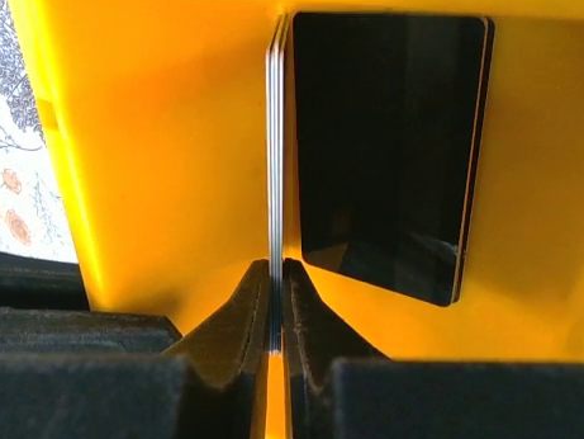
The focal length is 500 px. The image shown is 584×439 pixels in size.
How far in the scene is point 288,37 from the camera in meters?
0.14

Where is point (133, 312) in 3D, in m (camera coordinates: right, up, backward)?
(-0.042, -0.024, -0.130)

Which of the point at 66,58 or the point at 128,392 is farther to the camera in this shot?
the point at 66,58

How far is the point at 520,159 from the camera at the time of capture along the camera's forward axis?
12.6 cm

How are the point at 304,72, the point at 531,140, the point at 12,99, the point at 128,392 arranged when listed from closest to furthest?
the point at 128,392 → the point at 531,140 → the point at 304,72 → the point at 12,99

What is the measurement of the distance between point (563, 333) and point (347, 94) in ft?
0.30

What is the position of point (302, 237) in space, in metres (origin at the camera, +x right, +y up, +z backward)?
(0.003, -0.006, -0.175)

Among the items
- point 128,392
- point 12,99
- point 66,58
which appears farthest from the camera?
point 12,99

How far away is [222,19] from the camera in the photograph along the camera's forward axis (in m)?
0.12

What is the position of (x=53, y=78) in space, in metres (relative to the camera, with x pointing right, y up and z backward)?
(-0.046, 0.027, -0.094)

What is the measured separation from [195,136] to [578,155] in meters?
0.09

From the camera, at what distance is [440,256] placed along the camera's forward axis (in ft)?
0.49

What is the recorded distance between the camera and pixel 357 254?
6.53 inches

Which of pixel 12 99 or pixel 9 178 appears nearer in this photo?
pixel 12 99

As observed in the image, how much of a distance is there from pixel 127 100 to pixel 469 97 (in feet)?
0.27

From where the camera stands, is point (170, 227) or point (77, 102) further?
point (170, 227)

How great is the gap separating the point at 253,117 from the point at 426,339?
9.3 cm

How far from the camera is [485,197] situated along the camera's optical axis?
0.14 metres

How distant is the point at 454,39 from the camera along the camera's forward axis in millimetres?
118

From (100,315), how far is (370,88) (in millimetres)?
92

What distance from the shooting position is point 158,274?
0.13 m

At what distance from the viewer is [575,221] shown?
125 millimetres

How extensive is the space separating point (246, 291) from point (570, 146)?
3.31 inches
